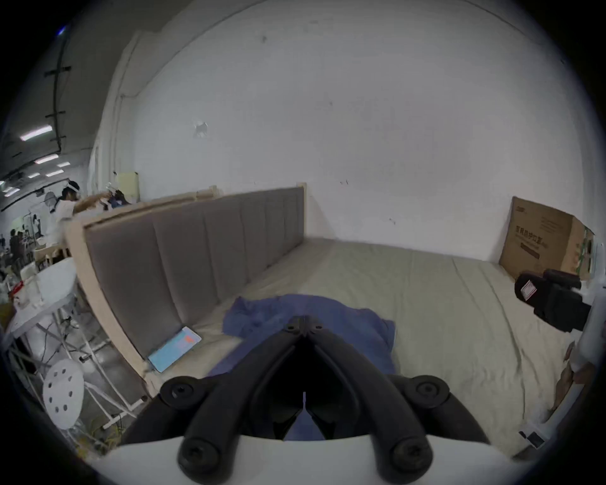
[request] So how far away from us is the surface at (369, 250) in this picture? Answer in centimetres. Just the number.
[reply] 101.6
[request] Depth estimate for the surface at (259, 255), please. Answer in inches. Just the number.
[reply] 29.6
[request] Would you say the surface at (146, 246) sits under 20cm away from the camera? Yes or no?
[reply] No.
